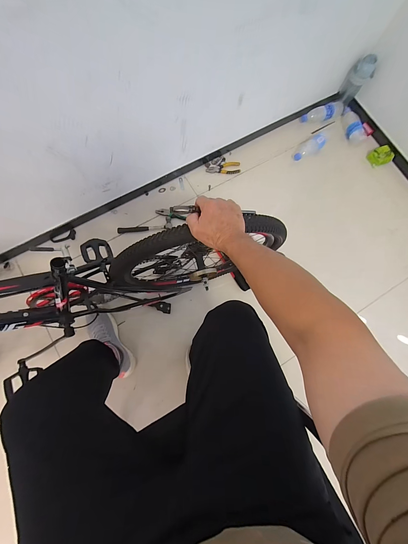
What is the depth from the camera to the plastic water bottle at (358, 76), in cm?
109.1
